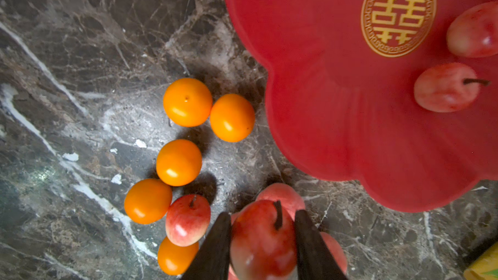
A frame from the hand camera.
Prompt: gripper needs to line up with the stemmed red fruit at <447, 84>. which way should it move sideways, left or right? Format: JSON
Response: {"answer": "right"}

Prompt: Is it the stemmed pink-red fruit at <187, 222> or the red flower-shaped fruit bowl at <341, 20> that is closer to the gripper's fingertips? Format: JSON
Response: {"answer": "stemmed pink-red fruit"}

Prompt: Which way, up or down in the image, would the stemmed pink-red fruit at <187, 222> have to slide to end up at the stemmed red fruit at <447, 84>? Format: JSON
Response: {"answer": "up"}

